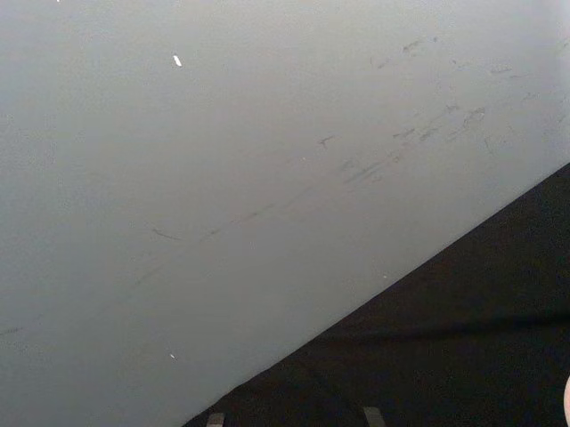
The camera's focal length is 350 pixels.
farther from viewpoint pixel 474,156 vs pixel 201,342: Pixel 474,156.
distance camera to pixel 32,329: 34.7 cm.
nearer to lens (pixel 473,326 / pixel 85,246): Pixel 473,326.
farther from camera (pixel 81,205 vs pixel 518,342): Pixel 81,205.
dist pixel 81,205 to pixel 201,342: 20.0 cm.
